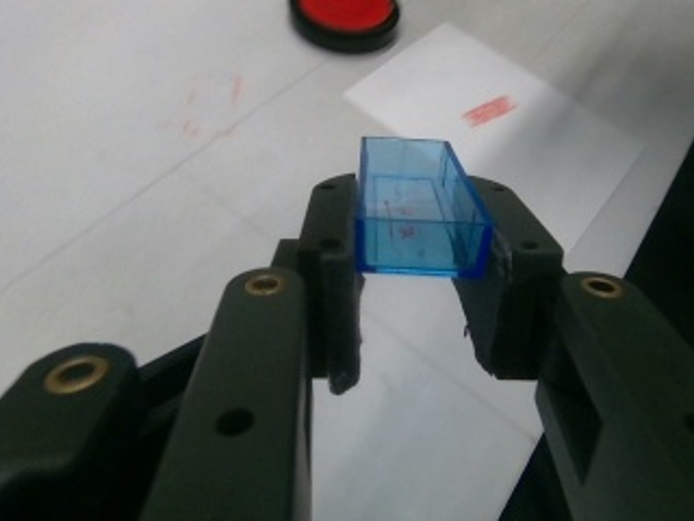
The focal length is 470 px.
Estimate the distance from the camera to point x=647, y=233.
(1) 9.4 inches (2) 19.5 inches (3) 40.7 inches (4) 84.9 inches
(1)
distance from camera to point x=484, y=380?
(1) 1.6 inches (2) 3.4 inches (3) 16.1 inches (4) 7.4 inches
(4)
Of point x=634, y=103 and point x=517, y=285, which sits deeper in the scene?
(1) point x=517, y=285 (2) point x=634, y=103
(2)
I want to know how far point x=647, y=233 is from point x=209, y=202.
(1) 13.9 inches (2) 8.8 inches (3) 34.7 inches (4) 21.9 inches
(2)
How far is point x=209, y=202 from where the picture was taken?
(1) 2.5 inches (2) 3.8 inches (3) 5.7 inches (4) 8.6 inches
(4)
If you stretched a string from point x=484, y=380 straight to point x=441, y=48, how long would it be?
(1) 1.8 inches (2) 0.8 inches (3) 3.8 inches (4) 8.2 inches
(4)
